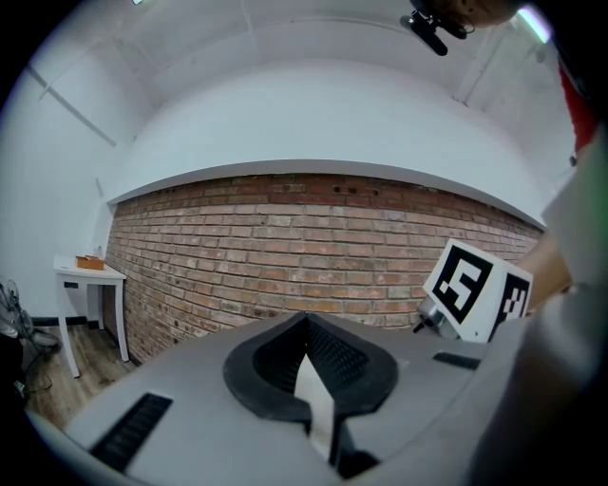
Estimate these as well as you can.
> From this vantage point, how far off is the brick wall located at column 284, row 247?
24.7 inches
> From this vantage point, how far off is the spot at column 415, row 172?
20.4 inches
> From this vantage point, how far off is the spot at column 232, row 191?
28.3 inches
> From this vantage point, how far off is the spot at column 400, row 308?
20.7 inches
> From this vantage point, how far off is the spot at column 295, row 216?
25.7 inches
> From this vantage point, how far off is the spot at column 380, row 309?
21.0 inches
